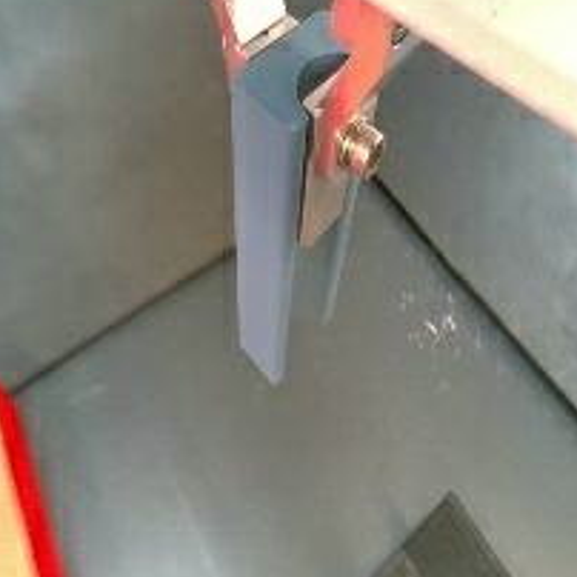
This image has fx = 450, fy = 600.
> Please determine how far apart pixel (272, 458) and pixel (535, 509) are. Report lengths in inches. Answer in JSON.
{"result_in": 6.8}
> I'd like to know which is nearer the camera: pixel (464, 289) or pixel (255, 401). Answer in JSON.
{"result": "pixel (255, 401)"}
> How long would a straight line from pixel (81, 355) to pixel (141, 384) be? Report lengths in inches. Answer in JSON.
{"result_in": 2.0}
